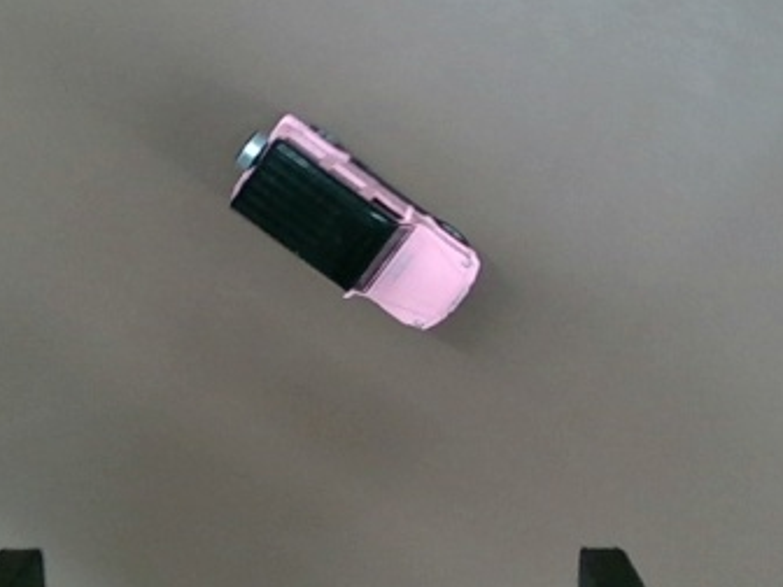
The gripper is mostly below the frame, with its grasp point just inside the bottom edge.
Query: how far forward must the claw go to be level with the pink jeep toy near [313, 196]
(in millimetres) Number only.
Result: 264
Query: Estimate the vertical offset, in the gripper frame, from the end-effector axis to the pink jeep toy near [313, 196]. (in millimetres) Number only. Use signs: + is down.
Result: -52
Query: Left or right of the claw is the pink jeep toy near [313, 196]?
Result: left
